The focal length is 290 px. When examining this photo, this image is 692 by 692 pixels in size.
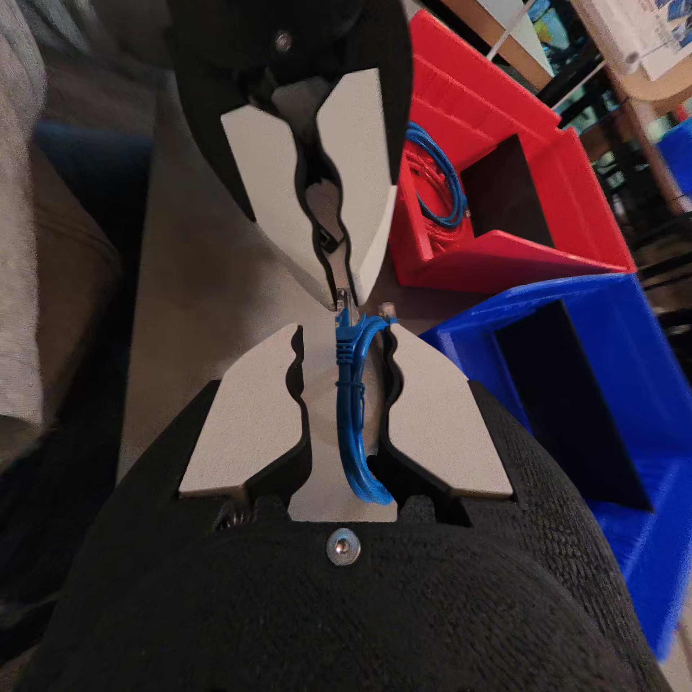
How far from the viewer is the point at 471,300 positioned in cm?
33.7

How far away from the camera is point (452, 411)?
0.267 ft

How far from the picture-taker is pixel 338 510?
192mm

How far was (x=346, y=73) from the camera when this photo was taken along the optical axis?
0.366 ft

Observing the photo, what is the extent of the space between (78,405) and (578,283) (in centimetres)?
42.6

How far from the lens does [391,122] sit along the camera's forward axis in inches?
4.55

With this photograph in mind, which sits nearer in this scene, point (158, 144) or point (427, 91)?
point (158, 144)

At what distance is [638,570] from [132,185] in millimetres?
545

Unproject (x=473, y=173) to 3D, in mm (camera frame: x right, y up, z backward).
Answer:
(170, 231, -389)

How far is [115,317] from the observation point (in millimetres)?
270

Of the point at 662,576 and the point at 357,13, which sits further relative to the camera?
the point at 662,576

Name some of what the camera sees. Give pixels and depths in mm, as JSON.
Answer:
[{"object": "pale grey worktop", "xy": [209, 284], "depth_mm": 192}, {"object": "blue bin", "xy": [584, 374], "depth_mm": 265}, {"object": "red bin", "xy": [487, 258], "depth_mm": 234}]

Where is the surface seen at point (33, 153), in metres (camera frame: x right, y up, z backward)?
(-0.201, 0.124, -0.186)

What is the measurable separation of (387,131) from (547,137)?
41.4 cm

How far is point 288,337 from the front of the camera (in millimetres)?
114

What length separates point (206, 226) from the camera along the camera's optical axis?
203 millimetres

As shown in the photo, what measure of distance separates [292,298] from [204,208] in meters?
0.09

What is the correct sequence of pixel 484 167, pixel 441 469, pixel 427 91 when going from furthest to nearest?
pixel 484 167 → pixel 427 91 → pixel 441 469
